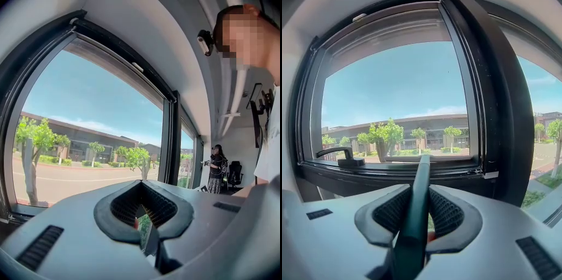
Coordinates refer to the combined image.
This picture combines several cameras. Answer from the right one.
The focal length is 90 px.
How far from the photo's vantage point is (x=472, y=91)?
19.6 centimetres

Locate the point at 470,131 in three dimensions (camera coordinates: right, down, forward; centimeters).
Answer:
(13.3, -2.4, 23.6)

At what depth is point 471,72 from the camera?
18.3 centimetres

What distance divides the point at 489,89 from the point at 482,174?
0.183m

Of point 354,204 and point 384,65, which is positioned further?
point 384,65

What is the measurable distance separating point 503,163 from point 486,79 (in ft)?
0.605

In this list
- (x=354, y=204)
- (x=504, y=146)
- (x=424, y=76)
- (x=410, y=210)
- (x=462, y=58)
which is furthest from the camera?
(x=424, y=76)

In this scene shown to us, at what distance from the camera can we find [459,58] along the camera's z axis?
0.215m

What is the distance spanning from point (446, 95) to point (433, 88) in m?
0.047

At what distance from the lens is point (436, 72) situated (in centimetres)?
26.3

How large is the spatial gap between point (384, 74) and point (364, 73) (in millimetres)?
117

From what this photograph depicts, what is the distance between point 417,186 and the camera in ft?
0.352

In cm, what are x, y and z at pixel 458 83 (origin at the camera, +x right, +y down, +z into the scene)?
(11.6, -17.9, 25.5)

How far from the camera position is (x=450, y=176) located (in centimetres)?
18.2

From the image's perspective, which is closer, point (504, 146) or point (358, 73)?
point (504, 146)

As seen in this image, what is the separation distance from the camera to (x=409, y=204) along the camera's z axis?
0.290 ft

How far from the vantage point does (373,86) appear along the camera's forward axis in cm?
30.1
